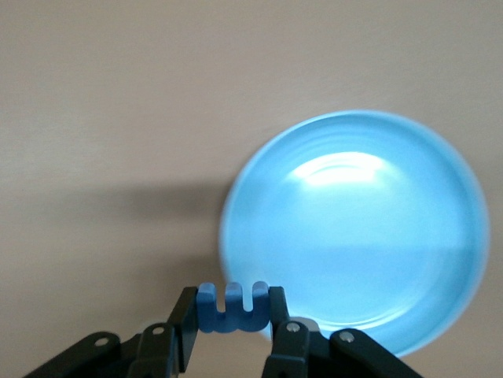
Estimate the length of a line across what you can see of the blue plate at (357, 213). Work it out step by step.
True size ≈ 19.3 cm
Edges: (250, 160), (475, 288)
Size in pixels = √((475 - 250)² + (288 - 160)²) = 259 px
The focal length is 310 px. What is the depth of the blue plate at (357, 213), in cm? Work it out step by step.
Distance = focal length · true size / size in pixels = 310 · 19.3 / 259 = 23.1 cm
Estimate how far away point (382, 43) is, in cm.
23.7
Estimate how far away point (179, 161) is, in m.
0.251
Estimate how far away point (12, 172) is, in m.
0.254
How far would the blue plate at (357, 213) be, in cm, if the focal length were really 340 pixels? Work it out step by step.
Distance = focal length · true size / size in pixels = 340 · 19.3 / 259 = 25.3 cm
